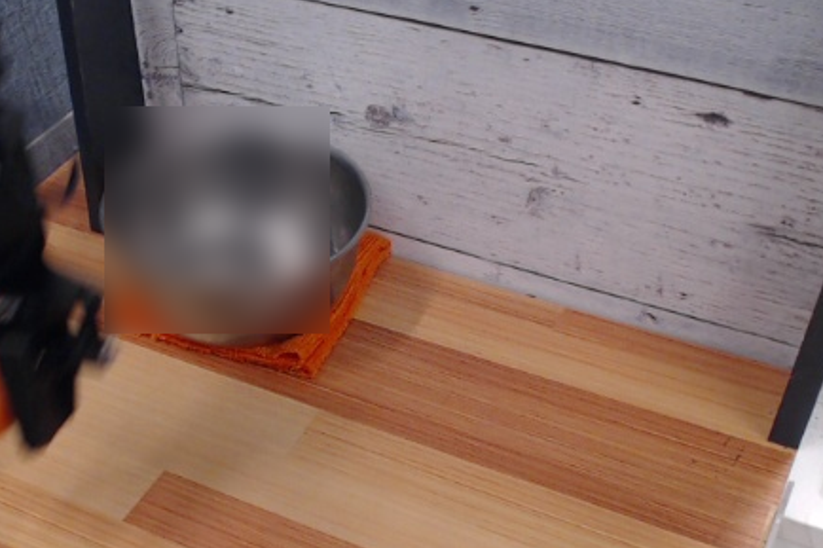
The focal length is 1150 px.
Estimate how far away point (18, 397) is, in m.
0.389
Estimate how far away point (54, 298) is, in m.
0.364
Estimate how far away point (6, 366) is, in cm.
38.1
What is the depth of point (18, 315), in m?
0.377
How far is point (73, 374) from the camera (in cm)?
40.7
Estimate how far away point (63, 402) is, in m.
0.416
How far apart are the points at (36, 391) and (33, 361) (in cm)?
1.2
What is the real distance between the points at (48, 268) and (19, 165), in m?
0.035
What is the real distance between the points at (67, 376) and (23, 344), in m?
0.038
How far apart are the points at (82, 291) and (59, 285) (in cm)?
0.9
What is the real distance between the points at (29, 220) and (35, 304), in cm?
3.9
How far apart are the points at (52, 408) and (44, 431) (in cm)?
1.3
